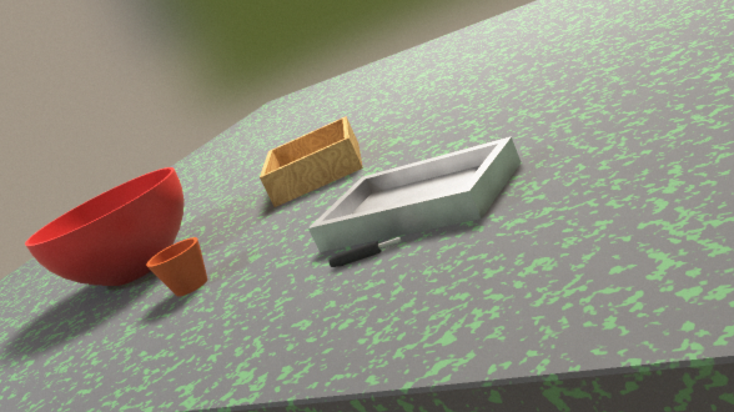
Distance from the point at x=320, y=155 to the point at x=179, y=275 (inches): 9
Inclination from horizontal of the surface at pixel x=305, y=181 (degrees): 90
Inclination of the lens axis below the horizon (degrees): 16
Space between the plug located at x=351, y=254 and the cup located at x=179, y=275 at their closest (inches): 6
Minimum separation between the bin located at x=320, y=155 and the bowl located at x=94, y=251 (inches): 3
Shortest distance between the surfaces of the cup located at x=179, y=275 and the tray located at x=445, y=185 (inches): 5
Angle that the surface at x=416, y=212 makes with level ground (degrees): 90
